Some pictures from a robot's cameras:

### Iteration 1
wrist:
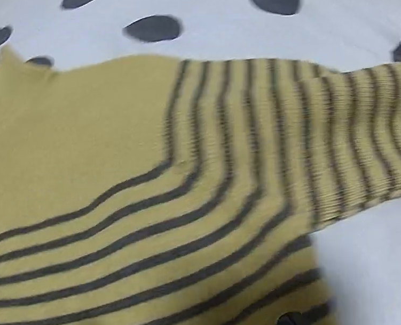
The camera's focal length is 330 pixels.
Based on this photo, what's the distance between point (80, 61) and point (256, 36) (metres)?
0.181m.

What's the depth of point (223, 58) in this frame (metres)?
0.286m.

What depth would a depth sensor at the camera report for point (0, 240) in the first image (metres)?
0.195m.

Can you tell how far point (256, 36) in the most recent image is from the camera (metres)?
0.302m.


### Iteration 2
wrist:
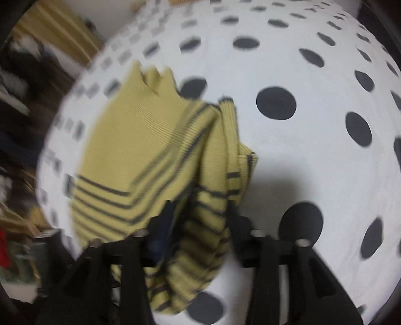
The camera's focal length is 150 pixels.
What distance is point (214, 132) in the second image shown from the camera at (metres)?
0.166m.

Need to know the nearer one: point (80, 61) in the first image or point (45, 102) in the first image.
Point (45, 102) in the first image.

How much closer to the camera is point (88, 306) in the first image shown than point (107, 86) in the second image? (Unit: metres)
0.223m.

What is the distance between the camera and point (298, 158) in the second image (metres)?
0.165m.

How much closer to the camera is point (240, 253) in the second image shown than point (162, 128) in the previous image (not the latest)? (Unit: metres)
0.143m.

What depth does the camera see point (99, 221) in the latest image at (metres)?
0.180m.

